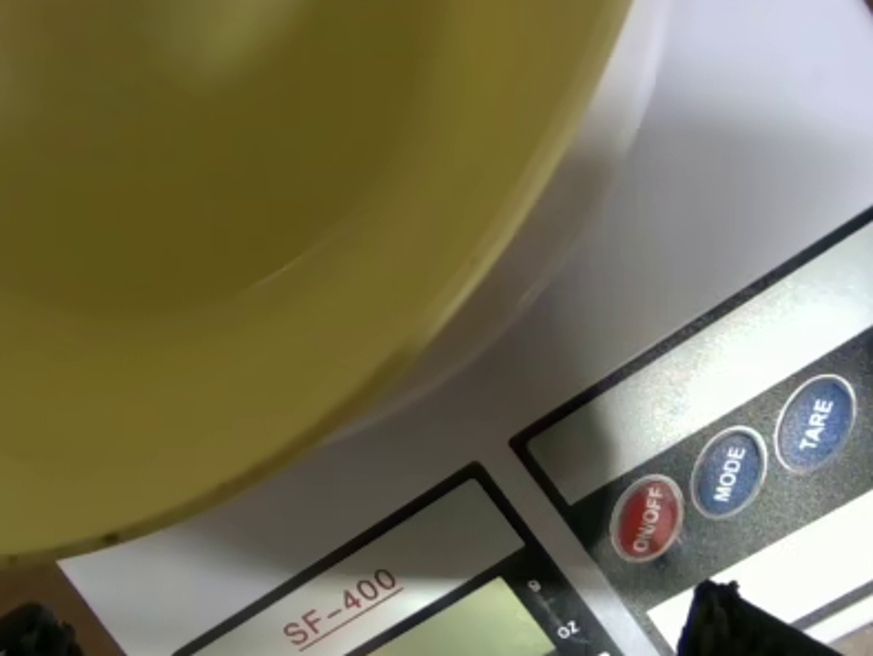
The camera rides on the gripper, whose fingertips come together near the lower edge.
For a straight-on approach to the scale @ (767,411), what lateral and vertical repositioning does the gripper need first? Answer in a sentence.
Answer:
Slide 0.060 m right and 0.021 m up.
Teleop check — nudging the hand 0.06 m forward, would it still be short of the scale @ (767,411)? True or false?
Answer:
False
